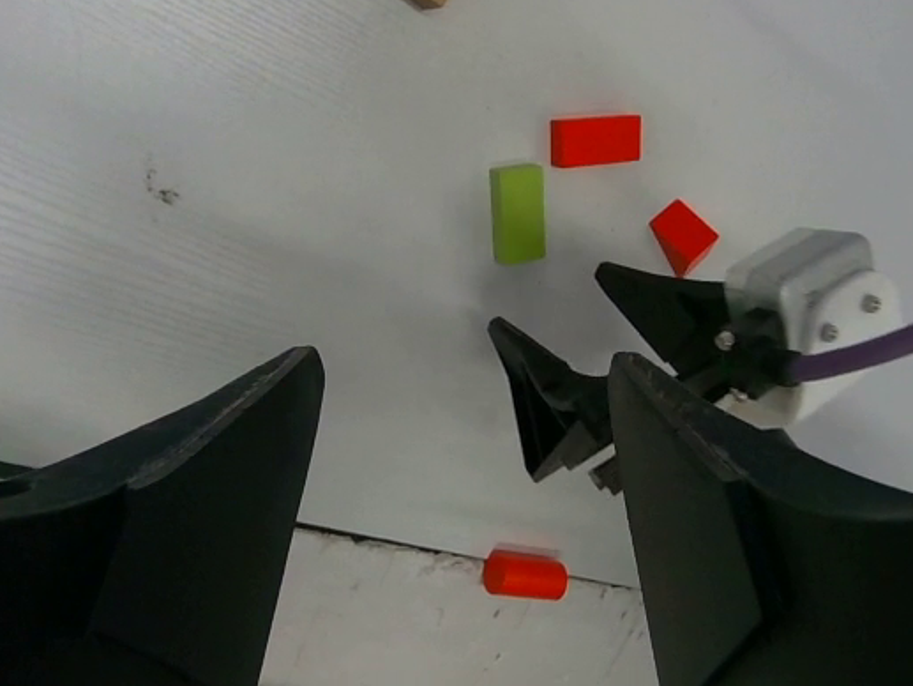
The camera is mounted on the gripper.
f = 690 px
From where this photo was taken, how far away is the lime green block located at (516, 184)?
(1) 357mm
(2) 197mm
1

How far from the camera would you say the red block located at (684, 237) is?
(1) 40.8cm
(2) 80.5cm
1

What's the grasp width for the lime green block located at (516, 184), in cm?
2.8cm

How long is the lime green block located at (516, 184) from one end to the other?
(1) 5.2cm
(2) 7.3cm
1

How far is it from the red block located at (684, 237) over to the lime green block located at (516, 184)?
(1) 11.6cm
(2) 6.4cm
1

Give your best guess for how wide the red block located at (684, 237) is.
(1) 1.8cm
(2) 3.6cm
2

